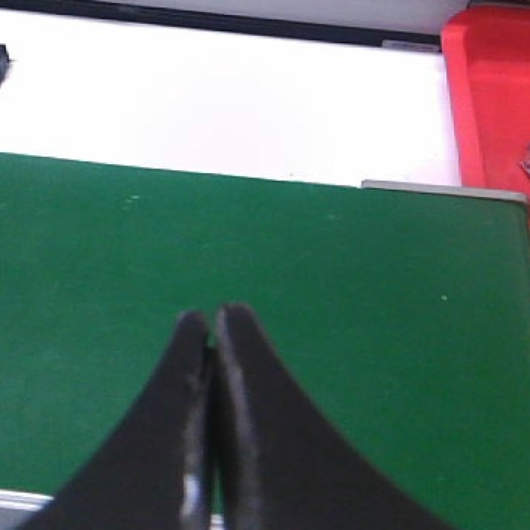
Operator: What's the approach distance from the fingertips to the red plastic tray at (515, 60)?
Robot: 0.378 m.
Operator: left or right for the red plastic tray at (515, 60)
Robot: Right.
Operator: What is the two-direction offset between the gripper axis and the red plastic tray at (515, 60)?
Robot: Right 0.194 m / down 0.033 m.
